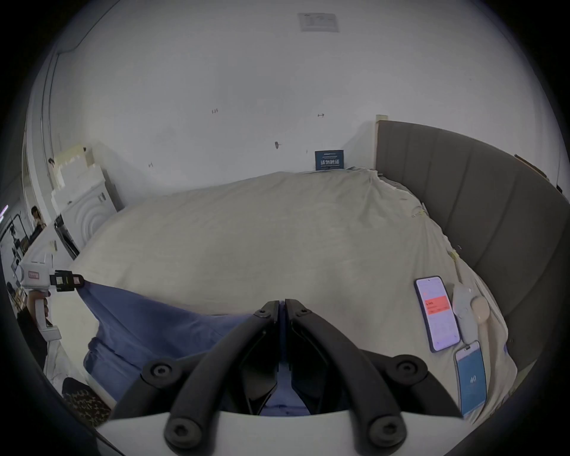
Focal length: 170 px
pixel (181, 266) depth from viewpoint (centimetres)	42.0
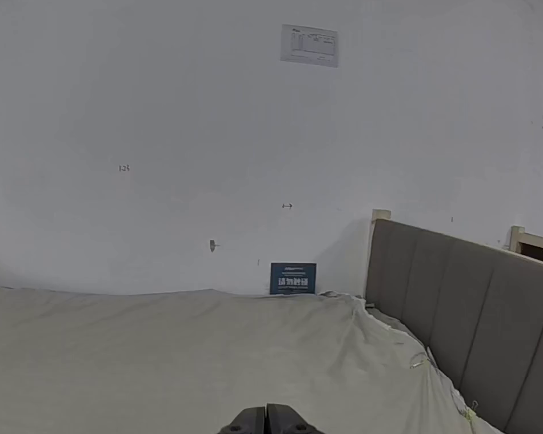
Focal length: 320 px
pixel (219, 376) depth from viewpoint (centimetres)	60.6
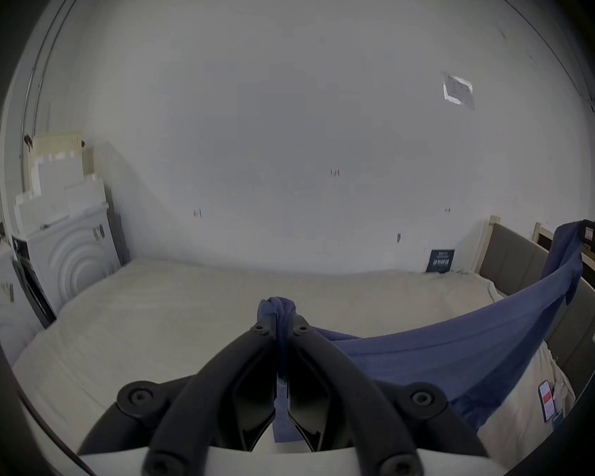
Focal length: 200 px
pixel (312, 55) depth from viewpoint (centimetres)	60.3
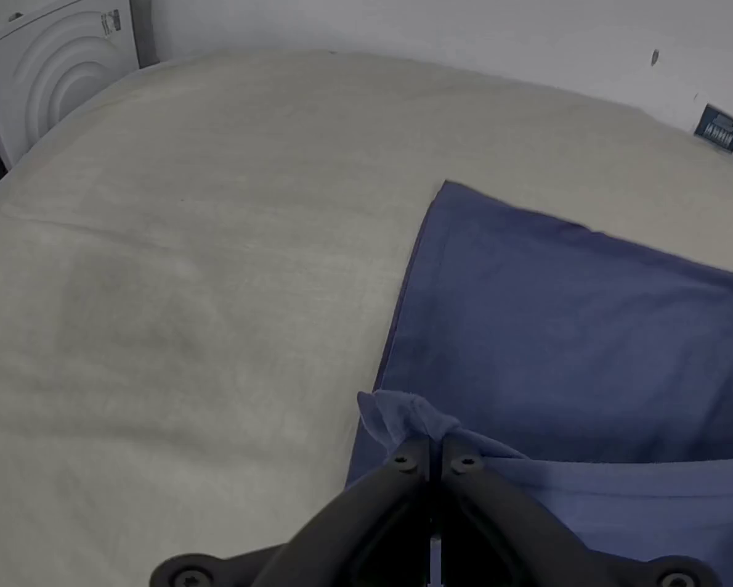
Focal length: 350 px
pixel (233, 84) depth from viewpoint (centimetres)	59.0
